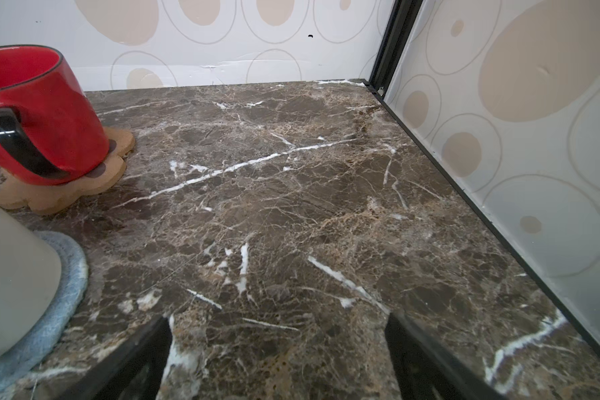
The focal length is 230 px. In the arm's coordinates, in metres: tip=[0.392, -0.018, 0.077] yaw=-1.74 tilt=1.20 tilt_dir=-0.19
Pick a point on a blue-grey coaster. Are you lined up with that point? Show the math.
Blue-grey coaster: pixel (32, 354)
Where the gripper would land if lowered vertically: (273, 356)
Offset right in the image ≈ -0.146 m
Offset up in the image ≈ 0.001 m
Image right, in the arm's axes = (cos(yaw), sin(yaw)) = (cos(-1.74), sin(-1.74)) = (-0.168, -0.986)
Image up, in the arm's axes = (-sin(yaw), cos(yaw)) = (0.986, -0.168)
Move = offset right × image right + offset up × image up = -0.146 × (-0.168, -0.986) + 0.001 × (0.986, -0.168) = (0.026, 0.144) m
Target = tip + move = (0.392, -0.018) + (0.026, 0.144) = (0.418, 0.126) m
Distance to move = √(0.026² + 0.144²) = 0.146 m
Lined up (within 0.02 m)? 0.146 ≥ 0.02, so no
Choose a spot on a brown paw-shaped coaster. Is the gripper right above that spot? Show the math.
Brown paw-shaped coaster: pixel (48, 200)
Where the gripper would land if lowered vertically: (273, 356)
Offset right in the image ≈ -0.207 m
Offset up in the image ≈ 0.113 m
Image right, in the arm's axes = (cos(yaw), sin(yaw)) = (cos(-1.74), sin(-1.74)) = (-0.168, -0.986)
Image up, in the arm's axes = (-sin(yaw), cos(yaw)) = (0.986, -0.168)
Move = offset right × image right + offset up × image up = -0.207 × (-0.168, -0.986) + 0.113 × (0.986, -0.168) = (0.146, 0.185) m
Target = tip + move = (0.392, -0.018) + (0.146, 0.185) = (0.538, 0.167) m
Distance to move = √(0.146² + 0.185²) = 0.236 m
Lined up (within 0.02 m)? 0.236 ≥ 0.02, so no
